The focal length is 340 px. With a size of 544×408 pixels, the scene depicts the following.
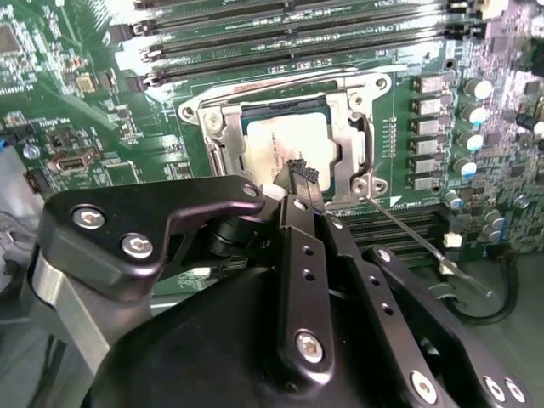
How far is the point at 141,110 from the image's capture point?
0.544 ft

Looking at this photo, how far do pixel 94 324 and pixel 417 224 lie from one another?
0.179 meters

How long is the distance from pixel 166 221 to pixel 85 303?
0.025 meters

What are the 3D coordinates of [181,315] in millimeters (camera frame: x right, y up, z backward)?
(-18, -23, -67)

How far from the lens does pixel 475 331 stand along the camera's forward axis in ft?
0.584

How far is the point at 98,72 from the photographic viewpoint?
15.7cm

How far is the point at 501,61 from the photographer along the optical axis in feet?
0.507

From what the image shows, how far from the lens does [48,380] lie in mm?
175

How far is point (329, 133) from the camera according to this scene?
0.164 metres

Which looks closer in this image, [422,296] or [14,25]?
[422,296]

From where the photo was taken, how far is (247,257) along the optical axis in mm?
118

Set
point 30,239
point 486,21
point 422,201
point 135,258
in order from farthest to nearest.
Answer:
point 30,239
point 422,201
point 486,21
point 135,258

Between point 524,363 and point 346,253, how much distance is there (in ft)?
0.413

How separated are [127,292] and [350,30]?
137 mm

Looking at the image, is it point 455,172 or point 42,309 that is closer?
point 42,309

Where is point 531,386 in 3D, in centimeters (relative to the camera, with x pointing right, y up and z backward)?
(11.8, -8.4, -15.1)

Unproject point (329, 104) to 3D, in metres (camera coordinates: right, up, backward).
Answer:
(0.027, 0.044, -0.155)

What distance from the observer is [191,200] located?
0.097m

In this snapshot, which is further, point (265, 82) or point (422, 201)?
point (422, 201)

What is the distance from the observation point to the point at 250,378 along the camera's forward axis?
61 millimetres

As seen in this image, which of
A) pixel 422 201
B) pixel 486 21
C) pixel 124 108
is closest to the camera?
pixel 486 21

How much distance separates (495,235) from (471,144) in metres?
0.065
